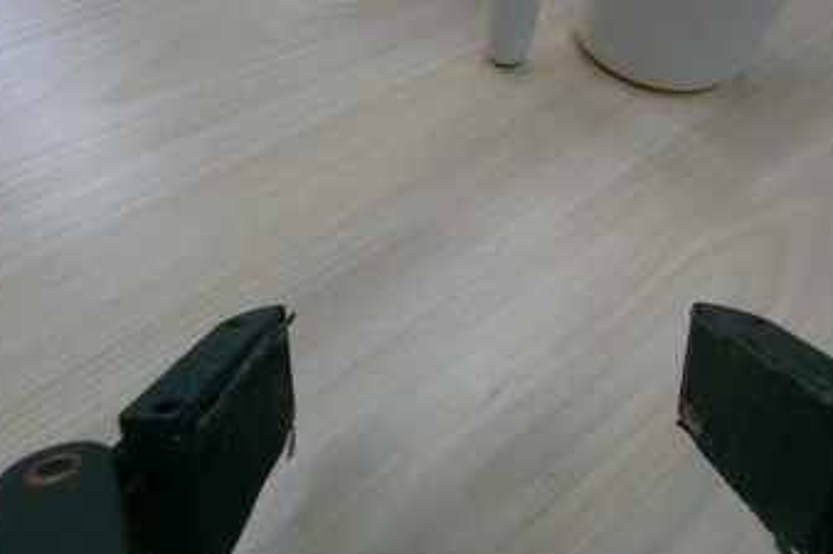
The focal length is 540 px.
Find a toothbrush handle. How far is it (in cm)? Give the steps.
Location: (508, 55)
Opposite edges: (489, 33), (531, 33)
Span in pixels = 531 - 489 = 42 px
Physical span: about 1.5 cm
Distance = focal length * physical span / span in pixels = 540 * 1.5 / 42 = 19.3 cm
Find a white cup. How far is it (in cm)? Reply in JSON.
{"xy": [676, 43], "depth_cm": 18.7}
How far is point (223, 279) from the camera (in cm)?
14.8
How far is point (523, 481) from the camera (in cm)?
12.3
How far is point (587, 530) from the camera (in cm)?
11.8
